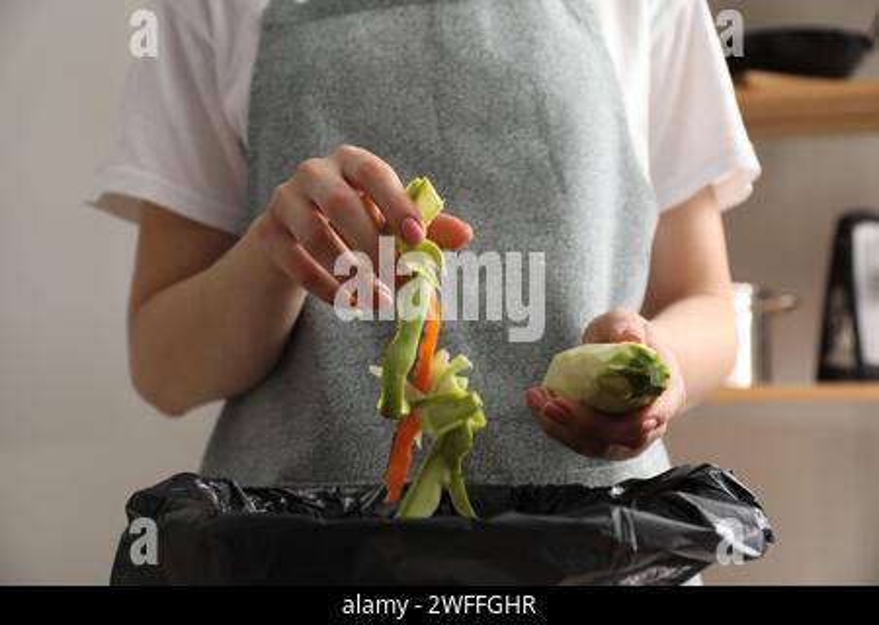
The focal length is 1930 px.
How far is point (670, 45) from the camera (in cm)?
160.5
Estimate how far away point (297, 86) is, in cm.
149.3
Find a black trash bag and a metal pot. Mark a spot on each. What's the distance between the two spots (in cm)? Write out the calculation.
Black trash bag: at (446, 541), depth ≈ 92.7 cm
Metal pot: at (754, 333), depth ≈ 260.6 cm
Offset across the image ≈ 43.2 cm
Depth offset = 260.6 − 92.7 = 167.9 cm
Straight-line distance = √(offset across the image² + depth offset²) = √(43.2² + 167.9²) = 173.4 cm
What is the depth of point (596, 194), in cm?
149.4
